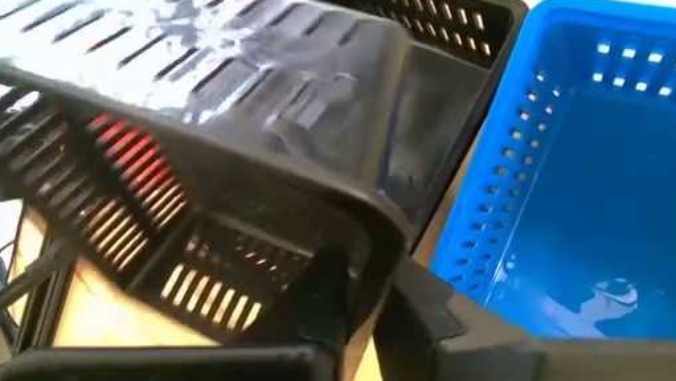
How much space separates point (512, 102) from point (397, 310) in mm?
88

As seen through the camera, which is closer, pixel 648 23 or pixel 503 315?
pixel 648 23

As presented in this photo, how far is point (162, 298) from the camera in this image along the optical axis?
0.565ft

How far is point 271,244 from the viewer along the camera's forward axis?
0.188 m

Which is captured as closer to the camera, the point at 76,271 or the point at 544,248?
the point at 544,248

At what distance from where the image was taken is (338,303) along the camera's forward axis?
0.233 feet

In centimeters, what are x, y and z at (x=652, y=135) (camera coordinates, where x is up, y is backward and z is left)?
(2.0, -15.9, -11.3)

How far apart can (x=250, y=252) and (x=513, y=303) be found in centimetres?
11.4

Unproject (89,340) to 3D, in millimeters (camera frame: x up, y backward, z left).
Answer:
(-228, -631, 378)

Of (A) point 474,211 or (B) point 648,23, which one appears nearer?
(B) point 648,23

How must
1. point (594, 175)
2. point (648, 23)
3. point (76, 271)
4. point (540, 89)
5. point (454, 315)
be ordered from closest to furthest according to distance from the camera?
point (454, 315)
point (648, 23)
point (540, 89)
point (594, 175)
point (76, 271)

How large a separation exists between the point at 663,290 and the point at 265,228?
0.154 metres

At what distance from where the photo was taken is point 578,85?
164 mm

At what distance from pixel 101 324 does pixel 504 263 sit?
0.624 meters

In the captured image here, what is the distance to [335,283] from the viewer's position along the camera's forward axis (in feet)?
0.258

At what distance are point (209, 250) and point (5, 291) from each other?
1.871 feet

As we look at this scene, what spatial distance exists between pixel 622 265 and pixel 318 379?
0.171m

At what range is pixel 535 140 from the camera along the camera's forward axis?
16.6cm

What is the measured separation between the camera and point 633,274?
0.165 metres

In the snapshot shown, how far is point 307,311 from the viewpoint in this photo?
6.8 centimetres

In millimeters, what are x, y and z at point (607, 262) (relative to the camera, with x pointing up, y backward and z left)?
(-27, -169, -103)

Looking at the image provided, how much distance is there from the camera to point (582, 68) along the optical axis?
0.152 m

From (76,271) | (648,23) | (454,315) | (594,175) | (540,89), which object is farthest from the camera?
(76,271)
